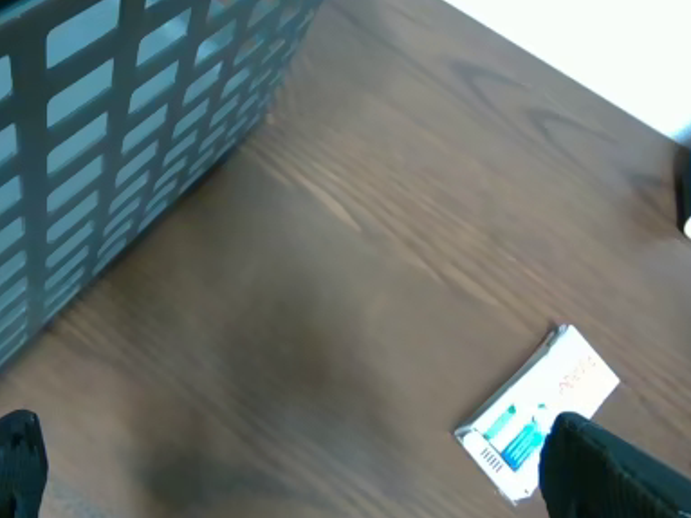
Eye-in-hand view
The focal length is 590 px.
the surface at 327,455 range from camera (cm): 34.8
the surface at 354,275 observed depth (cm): 41.6
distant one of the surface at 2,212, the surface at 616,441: surface at 2,212
